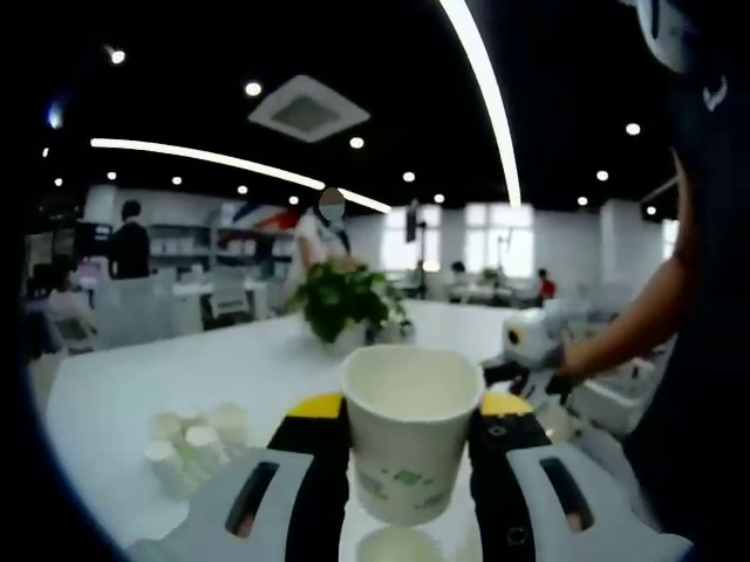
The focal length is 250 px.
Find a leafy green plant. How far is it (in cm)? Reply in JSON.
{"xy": [336, 299], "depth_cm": 70.8}
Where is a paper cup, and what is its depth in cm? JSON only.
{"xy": [413, 397], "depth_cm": 12.8}
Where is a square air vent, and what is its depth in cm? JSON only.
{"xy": [302, 110], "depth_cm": 176.0}
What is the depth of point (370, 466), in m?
0.086
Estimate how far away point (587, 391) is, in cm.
77.7
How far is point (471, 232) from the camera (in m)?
5.439
